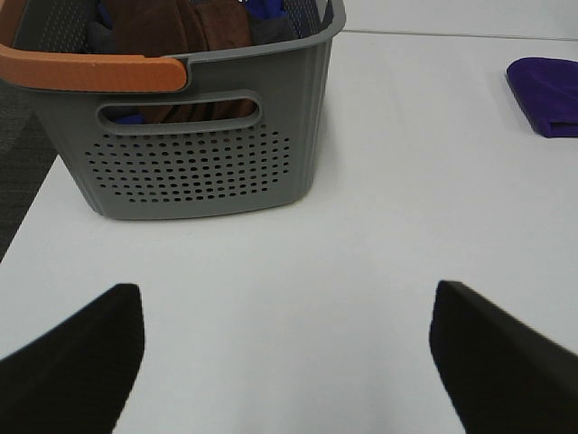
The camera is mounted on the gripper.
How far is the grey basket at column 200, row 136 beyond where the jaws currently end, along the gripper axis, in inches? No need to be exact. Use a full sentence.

Counting only the direction the gripper points, the grey basket at column 200, row 136 is ahead of the jaw tips by 10 in.

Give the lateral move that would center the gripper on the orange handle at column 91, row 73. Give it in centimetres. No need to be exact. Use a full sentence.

To be in line with the orange handle at column 91, row 73, the fingertips should slide 12 cm to the left.

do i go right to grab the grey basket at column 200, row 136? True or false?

False

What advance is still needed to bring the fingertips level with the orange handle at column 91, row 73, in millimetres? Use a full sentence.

Ignoring sideways offset, the orange handle at column 91, row 73 is ahead of the fingertips along the tool axis by 203 mm.

